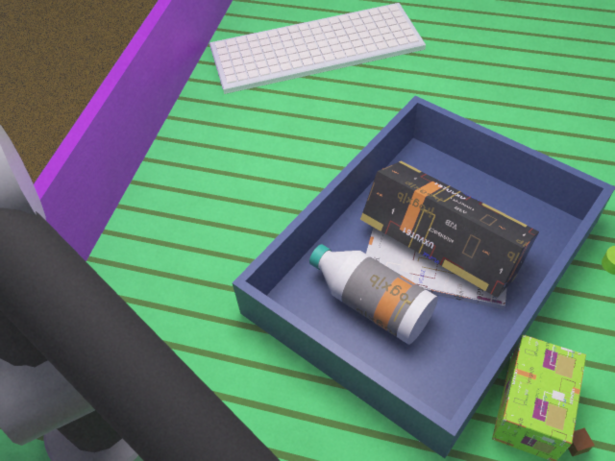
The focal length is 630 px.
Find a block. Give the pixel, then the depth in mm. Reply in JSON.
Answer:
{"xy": [580, 443], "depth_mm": 669}

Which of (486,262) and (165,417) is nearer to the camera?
(165,417)

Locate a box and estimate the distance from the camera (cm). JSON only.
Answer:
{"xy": [540, 399], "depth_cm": 65.4}

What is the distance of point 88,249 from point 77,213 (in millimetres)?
65

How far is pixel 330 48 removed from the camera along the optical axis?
3.580 ft

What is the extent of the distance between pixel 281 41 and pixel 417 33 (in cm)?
24.0

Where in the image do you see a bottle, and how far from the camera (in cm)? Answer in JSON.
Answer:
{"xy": [376, 291], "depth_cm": 73.6}

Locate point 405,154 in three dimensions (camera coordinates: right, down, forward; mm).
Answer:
(147, -115, 951)

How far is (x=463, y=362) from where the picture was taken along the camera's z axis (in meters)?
0.747

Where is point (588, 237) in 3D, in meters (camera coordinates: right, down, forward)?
(0.379, 0.010, 0.848)

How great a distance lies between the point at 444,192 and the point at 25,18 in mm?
2366

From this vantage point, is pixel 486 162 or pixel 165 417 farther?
pixel 486 162

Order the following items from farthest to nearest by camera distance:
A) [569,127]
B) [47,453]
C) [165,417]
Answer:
[569,127]
[47,453]
[165,417]

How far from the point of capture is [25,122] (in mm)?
2208

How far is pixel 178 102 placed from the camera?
1.049 meters

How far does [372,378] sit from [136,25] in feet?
7.290

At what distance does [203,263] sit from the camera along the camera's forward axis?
85.3 centimetres

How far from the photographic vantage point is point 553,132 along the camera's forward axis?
967 mm

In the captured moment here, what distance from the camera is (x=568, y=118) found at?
98.2 centimetres

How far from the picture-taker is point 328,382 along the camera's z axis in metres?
0.744
